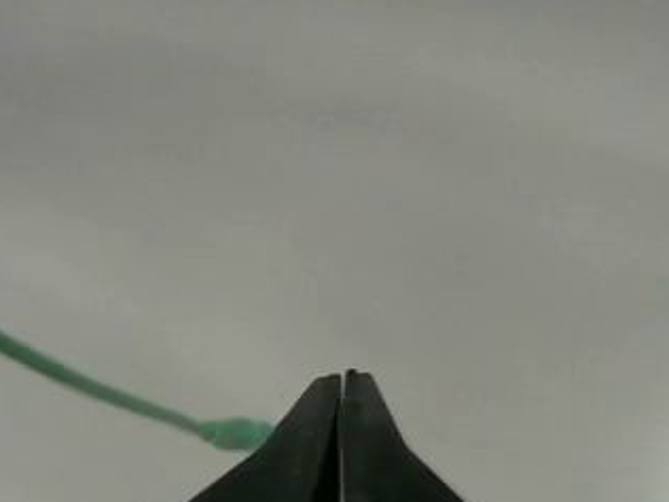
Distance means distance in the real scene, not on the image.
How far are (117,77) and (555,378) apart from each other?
1.137 ft

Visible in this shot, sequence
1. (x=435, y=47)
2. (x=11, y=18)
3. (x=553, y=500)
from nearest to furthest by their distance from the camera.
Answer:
(x=553, y=500), (x=435, y=47), (x=11, y=18)

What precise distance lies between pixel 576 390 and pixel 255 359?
0.16 metres

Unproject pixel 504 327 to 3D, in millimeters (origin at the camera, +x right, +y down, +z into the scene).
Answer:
(79, 36, 385)

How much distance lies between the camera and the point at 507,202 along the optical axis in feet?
1.36

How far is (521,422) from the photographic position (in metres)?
0.36

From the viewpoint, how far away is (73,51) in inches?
22.86

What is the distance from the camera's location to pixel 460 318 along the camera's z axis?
394 mm

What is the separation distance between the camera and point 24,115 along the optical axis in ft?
1.85

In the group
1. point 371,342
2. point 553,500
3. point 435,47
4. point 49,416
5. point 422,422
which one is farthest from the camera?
point 435,47

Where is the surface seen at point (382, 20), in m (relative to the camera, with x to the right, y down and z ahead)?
(0.029, -0.137, 0.502)

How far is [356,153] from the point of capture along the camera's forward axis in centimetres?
46.1

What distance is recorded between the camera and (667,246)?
14.86 inches

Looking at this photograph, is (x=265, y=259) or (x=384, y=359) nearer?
(x=384, y=359)

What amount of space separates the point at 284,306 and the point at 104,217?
0.14m

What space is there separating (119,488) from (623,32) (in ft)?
1.15

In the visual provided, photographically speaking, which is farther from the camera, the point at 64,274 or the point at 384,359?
the point at 64,274

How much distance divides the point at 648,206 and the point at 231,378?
0.22 metres

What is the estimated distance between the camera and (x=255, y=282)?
0.44 meters

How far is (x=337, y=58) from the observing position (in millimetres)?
500

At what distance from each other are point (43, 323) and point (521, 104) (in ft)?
0.95

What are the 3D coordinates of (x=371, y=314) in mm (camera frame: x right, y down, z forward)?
(18, 32, 411)
